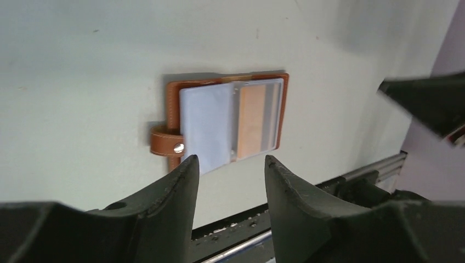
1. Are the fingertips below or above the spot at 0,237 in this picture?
Above.
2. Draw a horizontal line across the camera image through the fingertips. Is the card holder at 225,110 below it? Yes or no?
No.
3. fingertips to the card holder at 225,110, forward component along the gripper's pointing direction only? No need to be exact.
9 centimetres.
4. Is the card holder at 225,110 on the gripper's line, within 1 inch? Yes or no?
No.
